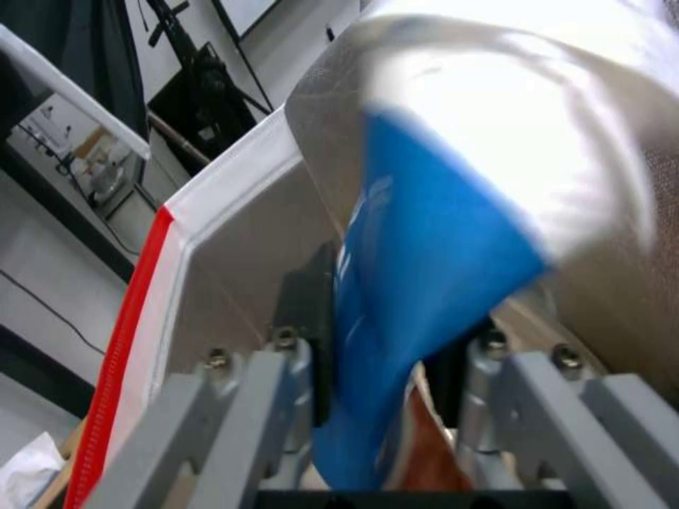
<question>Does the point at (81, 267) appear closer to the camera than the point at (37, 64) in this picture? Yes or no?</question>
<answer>no</answer>
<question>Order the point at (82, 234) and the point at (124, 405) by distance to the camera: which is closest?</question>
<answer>the point at (124, 405)</answer>
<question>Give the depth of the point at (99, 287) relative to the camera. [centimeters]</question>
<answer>108.2 centimeters</answer>
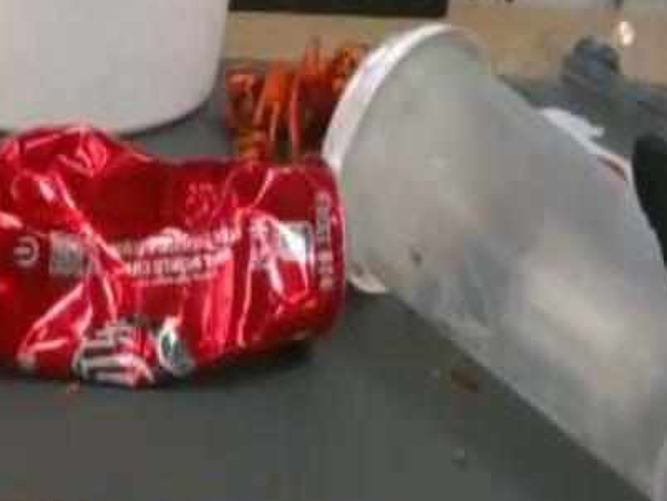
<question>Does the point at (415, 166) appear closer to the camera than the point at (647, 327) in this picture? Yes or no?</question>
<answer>no</answer>
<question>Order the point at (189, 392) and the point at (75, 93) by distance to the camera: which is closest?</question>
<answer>the point at (189, 392)</answer>
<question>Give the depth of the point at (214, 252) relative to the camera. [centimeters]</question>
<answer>28.2 centimeters</answer>
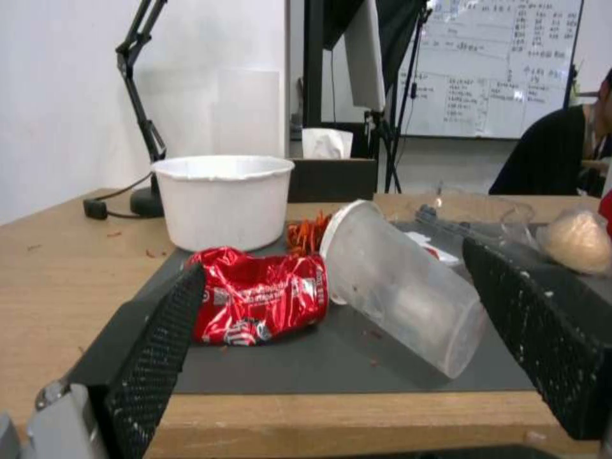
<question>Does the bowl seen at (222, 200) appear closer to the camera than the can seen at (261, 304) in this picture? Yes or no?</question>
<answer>no</answer>
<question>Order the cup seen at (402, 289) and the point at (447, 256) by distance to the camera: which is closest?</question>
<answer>the cup seen at (402, 289)</answer>
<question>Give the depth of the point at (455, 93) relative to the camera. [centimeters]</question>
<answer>247.7 centimeters</answer>
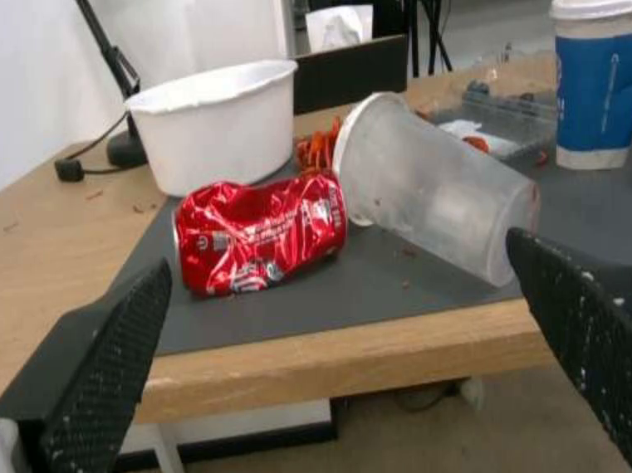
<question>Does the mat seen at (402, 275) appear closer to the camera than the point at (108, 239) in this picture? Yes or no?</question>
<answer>yes</answer>
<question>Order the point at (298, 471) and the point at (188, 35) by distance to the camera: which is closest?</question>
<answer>the point at (188, 35)</answer>
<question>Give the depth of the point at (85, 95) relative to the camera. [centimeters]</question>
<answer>82.6 centimeters</answer>
